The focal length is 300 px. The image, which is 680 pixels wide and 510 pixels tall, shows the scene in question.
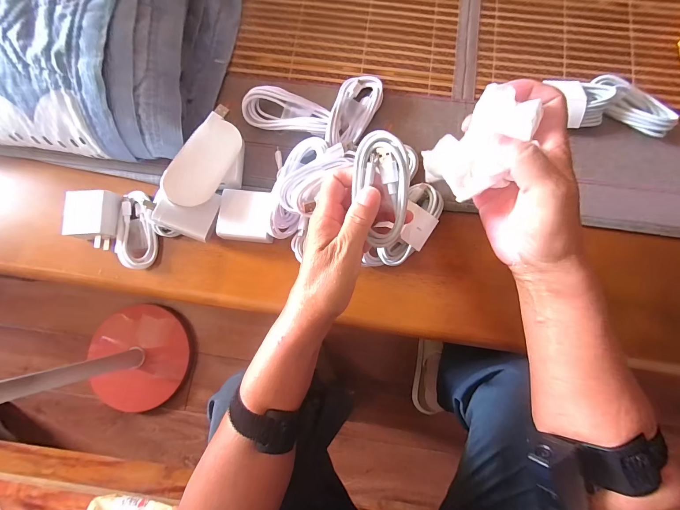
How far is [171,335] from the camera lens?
98.8cm

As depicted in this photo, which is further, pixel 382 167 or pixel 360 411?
pixel 360 411

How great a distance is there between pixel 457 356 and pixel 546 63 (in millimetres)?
512

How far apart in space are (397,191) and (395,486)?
80.0 cm

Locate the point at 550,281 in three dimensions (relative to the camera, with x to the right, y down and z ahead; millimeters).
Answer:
(155, 19, 220)

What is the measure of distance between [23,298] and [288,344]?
1152 mm

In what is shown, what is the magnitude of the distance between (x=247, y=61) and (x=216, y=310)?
65.2 cm

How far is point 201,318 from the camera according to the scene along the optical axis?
0.83m

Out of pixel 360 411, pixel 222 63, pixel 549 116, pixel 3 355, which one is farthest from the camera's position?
pixel 3 355

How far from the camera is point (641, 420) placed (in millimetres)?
224

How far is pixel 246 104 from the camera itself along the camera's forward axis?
1.215 ft

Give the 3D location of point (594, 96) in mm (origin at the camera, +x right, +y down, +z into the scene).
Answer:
(304, -189, 357)

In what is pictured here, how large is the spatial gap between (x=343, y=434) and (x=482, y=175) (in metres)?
0.76

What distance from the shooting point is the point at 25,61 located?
12.26 inches

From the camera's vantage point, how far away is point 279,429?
0.788ft

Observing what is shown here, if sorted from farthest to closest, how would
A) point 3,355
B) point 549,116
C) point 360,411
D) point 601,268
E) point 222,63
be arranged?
point 3,355 → point 360,411 → point 222,63 → point 601,268 → point 549,116

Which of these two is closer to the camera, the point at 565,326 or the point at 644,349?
the point at 565,326

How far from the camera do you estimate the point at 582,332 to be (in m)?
0.22

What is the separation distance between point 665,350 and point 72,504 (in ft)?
2.83

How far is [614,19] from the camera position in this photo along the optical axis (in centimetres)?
39.9

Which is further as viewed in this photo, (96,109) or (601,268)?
(601,268)

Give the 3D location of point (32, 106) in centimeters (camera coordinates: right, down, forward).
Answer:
(-33.1, -15.9, 32.1)

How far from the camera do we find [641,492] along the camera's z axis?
0.21 metres
